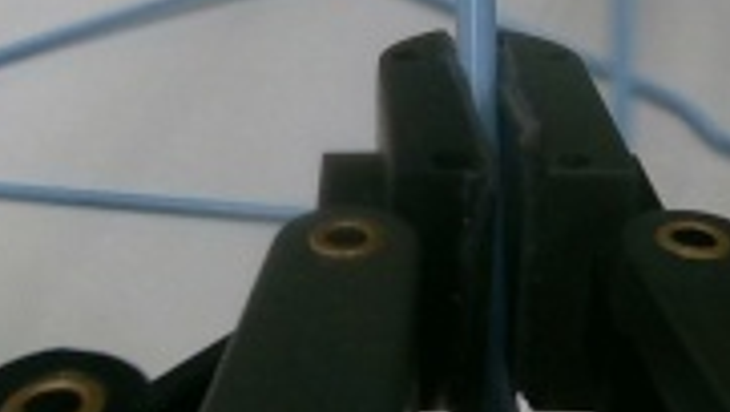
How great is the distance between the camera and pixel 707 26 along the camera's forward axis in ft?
0.946

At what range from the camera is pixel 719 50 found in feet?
0.931

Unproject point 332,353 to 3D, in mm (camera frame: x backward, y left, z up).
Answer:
(-66, 2, -11)

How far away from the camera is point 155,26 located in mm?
317

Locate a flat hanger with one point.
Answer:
(58, 46)

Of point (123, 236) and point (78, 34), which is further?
point (78, 34)

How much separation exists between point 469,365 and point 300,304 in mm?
27

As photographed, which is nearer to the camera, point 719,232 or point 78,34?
point 719,232

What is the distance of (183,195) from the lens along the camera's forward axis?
0.285 meters

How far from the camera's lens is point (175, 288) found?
10.68 inches

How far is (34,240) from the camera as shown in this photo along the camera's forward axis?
28.5 centimetres

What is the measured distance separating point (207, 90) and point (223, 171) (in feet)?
0.108

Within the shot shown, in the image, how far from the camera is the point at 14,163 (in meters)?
0.299

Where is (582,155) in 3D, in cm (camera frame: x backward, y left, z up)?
(-8.8, -2.2, 0.5)

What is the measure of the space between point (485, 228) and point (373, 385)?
3.0 centimetres

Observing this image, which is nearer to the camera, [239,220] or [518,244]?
[518,244]

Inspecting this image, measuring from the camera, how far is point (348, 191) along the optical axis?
9.6cm

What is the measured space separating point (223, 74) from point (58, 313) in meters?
0.095
